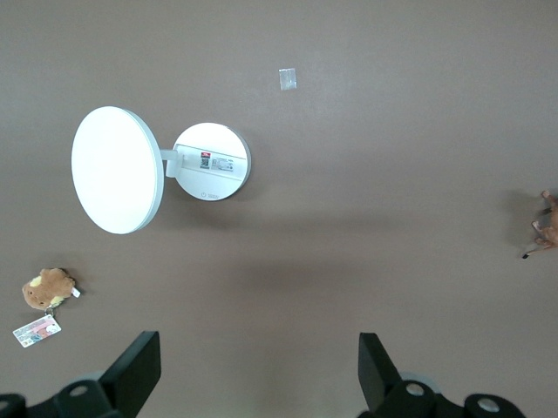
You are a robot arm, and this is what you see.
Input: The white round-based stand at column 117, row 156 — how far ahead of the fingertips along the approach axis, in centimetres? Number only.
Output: 15.3
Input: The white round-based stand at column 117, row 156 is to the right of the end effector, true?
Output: no
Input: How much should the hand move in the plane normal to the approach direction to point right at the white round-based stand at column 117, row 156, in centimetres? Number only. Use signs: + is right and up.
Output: [-14.0, 10.1]
